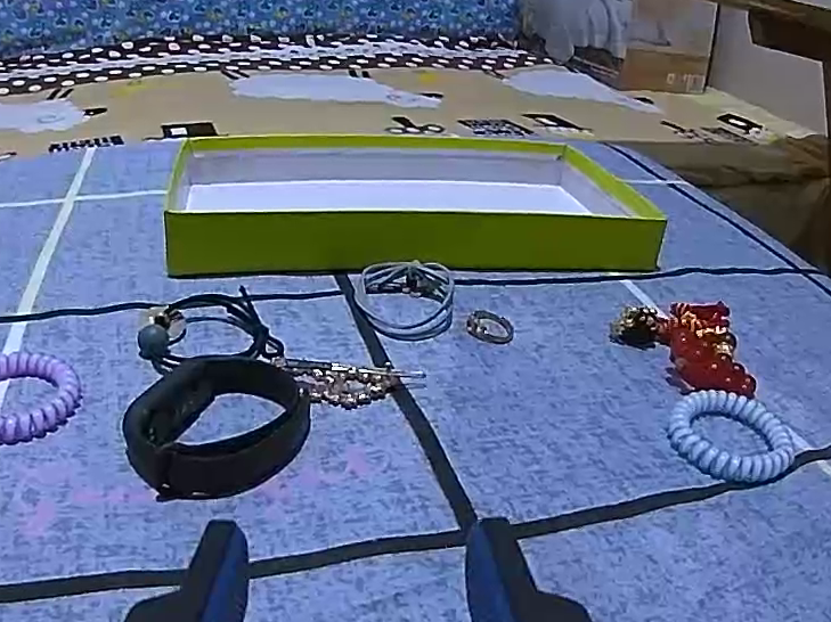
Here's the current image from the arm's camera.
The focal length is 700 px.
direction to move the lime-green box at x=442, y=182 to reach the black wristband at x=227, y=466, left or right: left
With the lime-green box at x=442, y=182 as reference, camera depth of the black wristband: closer.
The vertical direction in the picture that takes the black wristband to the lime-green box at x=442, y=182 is up.
